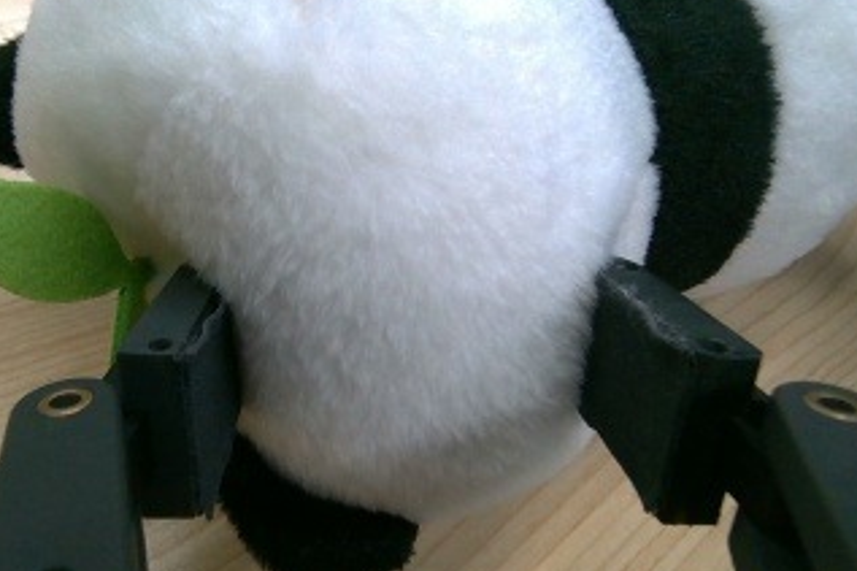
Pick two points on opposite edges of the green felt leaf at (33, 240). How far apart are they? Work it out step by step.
Actual size ≈ 2.0 cm
Opposite edges: (2, 288), (65, 193)
Size in the image = √((65 − 2)² + (288 − 193)²) = 114 px
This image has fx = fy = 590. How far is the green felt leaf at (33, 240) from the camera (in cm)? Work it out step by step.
Depth = focal length × actual size ÷ size in the image = 590 × 2.0 ÷ 114 = 10.4 cm
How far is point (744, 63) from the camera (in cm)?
11.0
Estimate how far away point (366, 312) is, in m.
0.094
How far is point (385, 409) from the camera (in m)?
0.090
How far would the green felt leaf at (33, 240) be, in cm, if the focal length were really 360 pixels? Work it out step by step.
Depth = focal length × actual size ÷ size in the image = 360 × 2.0 ÷ 114 = 6.3 cm
